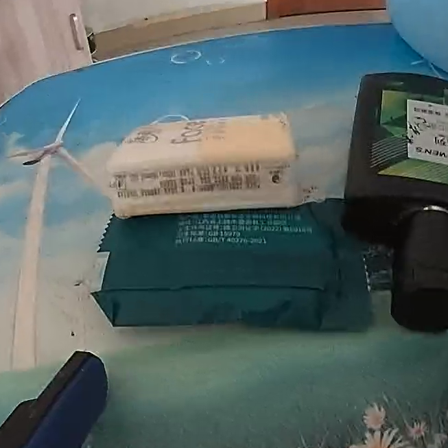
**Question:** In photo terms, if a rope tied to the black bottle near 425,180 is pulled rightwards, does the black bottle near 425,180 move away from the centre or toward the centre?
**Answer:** Away from the centre

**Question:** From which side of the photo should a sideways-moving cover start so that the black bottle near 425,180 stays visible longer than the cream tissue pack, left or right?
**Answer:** Left

